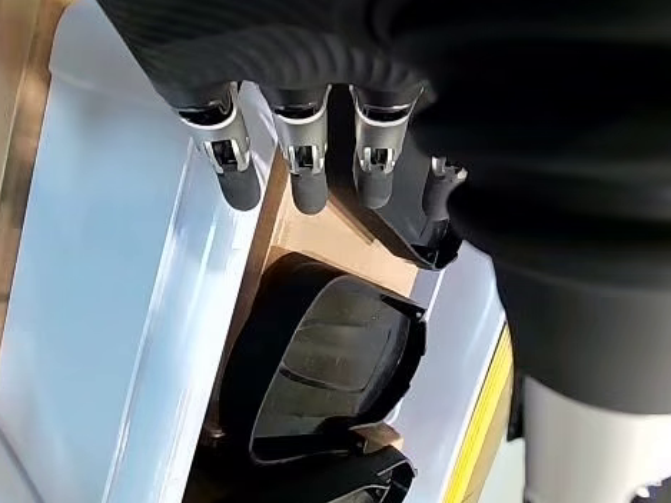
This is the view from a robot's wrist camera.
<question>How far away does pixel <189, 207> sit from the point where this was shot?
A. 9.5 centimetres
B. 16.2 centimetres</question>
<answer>B.</answer>
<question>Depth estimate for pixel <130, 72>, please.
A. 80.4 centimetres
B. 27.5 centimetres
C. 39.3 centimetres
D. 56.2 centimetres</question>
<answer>B.</answer>
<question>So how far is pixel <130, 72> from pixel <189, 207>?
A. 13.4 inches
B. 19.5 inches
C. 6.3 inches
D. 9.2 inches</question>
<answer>C.</answer>
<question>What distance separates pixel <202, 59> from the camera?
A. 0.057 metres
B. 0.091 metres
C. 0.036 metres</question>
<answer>B.</answer>
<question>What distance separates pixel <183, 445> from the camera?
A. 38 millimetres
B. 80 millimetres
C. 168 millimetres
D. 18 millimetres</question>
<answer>C.</answer>
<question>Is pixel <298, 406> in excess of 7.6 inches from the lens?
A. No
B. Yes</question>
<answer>B.</answer>
